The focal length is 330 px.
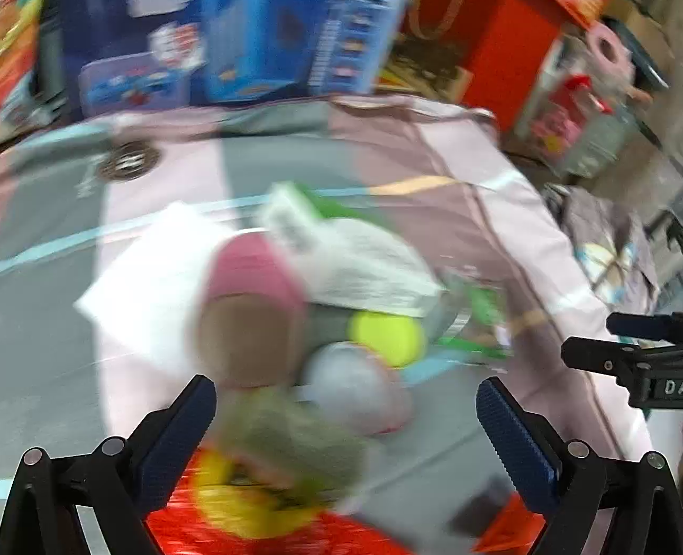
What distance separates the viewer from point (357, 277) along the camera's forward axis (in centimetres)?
17.0

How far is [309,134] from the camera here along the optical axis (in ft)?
1.299

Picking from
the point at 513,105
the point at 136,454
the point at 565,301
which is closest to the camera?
the point at 136,454

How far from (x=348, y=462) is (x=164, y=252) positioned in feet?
0.707

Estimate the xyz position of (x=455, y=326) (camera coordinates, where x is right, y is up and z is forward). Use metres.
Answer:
(0.102, -0.043, 0.277)

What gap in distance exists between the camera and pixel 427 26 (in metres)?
0.544

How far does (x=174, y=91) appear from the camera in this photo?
1.001ft

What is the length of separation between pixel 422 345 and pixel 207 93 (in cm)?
37.0

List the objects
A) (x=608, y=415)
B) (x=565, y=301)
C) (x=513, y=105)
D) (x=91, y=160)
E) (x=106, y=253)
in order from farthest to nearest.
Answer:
(x=513, y=105) → (x=565, y=301) → (x=91, y=160) → (x=608, y=415) → (x=106, y=253)

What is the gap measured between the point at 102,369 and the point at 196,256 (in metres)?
0.120

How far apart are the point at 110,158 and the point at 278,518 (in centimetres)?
40.3

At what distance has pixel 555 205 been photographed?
0.569m

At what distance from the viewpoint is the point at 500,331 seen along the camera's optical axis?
0.866ft

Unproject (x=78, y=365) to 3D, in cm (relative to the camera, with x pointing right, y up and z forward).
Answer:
(-18.7, -6.0, 16.9)

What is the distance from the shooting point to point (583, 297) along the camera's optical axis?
1.148 feet

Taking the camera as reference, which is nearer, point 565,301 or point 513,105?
point 565,301

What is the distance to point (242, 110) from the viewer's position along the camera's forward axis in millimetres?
330

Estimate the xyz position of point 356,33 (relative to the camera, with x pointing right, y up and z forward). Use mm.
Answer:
(18, 308, 325)

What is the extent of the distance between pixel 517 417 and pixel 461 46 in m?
0.671

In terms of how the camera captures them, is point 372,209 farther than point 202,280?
Yes

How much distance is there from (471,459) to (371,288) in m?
0.157

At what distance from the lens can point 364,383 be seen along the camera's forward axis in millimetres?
201

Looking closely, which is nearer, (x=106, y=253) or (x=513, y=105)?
(x=106, y=253)
